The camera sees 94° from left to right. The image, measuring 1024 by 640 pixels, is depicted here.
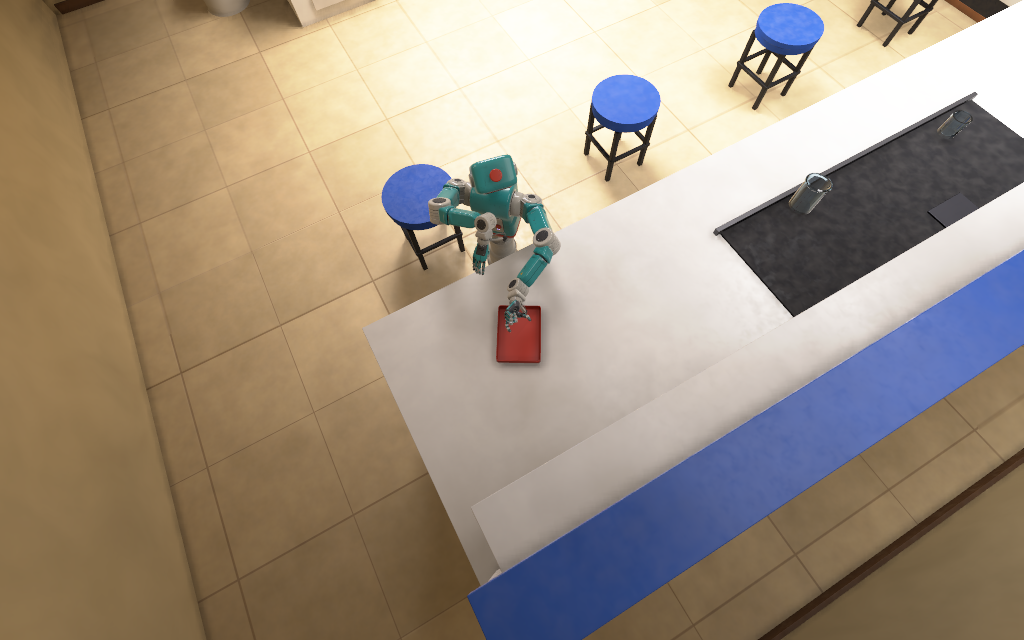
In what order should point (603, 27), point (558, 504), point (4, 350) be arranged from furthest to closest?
point (603, 27) → point (4, 350) → point (558, 504)

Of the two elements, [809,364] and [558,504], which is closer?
[558,504]

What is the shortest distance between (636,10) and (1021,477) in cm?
388.7

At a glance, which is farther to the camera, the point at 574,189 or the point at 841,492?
the point at 574,189

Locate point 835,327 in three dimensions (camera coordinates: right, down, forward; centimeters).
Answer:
(85.6, 2.0, 126.3)

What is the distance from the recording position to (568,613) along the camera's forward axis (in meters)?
0.87

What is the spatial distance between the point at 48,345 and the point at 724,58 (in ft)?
14.85

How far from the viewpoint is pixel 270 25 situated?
12.991ft

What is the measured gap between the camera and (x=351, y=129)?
11.367 feet

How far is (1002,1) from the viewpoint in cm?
350.2

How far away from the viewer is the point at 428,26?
3.89 meters

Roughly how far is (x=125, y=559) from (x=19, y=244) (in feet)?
5.31

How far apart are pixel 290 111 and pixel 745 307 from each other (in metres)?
3.43

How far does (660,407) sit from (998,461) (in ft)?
8.09

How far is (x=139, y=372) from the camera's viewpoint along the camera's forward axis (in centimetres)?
273.9

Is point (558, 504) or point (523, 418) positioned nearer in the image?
point (558, 504)

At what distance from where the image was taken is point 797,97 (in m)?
3.44

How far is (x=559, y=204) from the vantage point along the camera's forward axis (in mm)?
3137

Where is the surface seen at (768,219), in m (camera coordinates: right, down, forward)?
(1.030, -0.404, 1.917)

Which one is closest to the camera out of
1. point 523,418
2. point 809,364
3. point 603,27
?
point 809,364

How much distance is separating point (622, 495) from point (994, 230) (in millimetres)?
1327

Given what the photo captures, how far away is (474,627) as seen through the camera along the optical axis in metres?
2.20

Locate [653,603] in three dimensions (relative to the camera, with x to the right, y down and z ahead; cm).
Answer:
(65.7, 131.6, 221.6)
